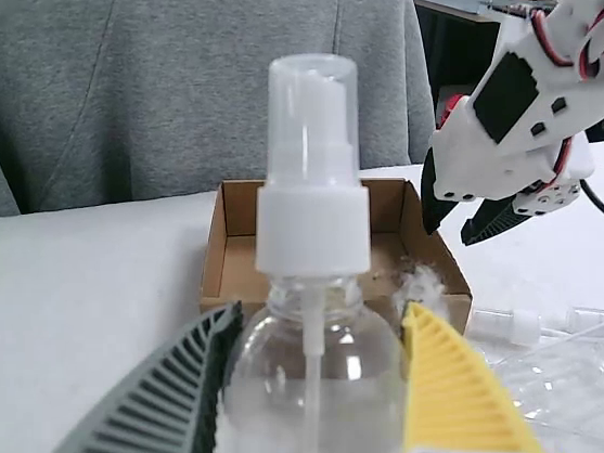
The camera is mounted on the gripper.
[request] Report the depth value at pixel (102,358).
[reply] Its depth is about 31 cm.
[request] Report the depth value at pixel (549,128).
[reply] Its depth is about 23 cm.
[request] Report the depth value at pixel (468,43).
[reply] Its depth is about 191 cm.
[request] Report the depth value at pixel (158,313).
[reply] Its depth is about 35 cm.
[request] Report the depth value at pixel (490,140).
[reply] Its depth is about 25 cm.
